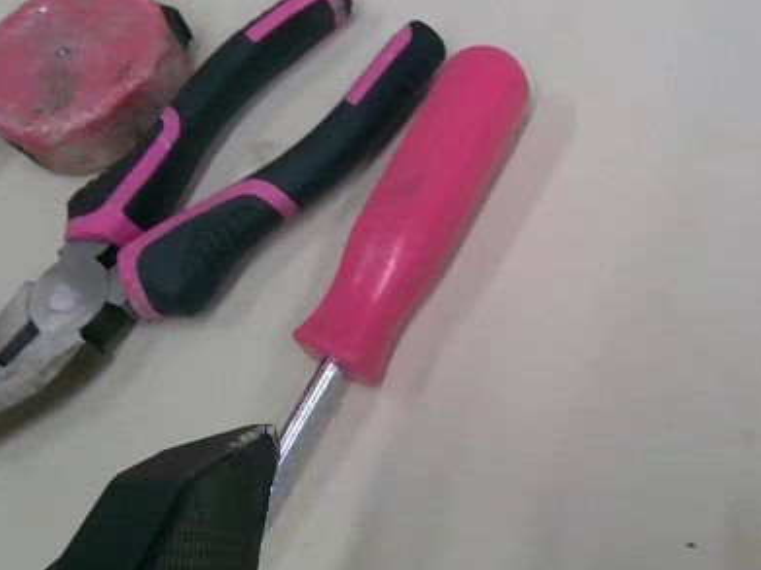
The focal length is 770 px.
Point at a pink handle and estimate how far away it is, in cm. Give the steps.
Pixel: (413, 220)
Opposite edges: (378, 187), (462, 235)
Apparent span = sqrt((462 - 378)**2 + (235 - 187)**2) = 97 px
Physical span ~ 2.1 cm
Distance from the camera = focal length * physical span / apparent span = 770 * 2.1 / 97 = 16.7 cm
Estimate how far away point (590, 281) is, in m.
0.164
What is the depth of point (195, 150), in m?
0.196
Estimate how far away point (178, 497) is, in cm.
7.2
